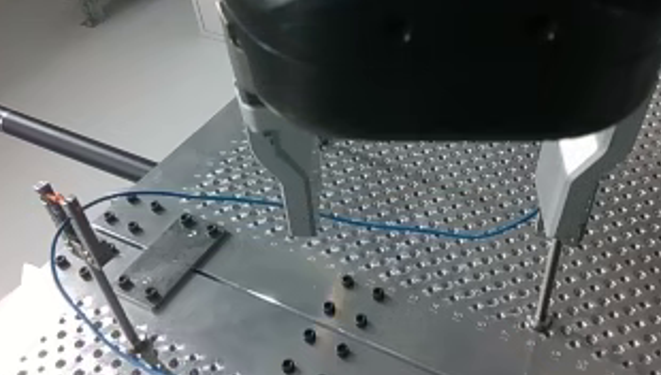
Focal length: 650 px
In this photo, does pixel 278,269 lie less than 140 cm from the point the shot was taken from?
yes
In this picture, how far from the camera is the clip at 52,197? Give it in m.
approximately 0.425 m
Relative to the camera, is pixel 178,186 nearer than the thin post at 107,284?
no
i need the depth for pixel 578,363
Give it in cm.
approximately 48.0 cm
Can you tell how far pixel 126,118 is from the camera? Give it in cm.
approximately 194.7 cm
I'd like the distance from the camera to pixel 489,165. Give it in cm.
approximately 64.8 cm
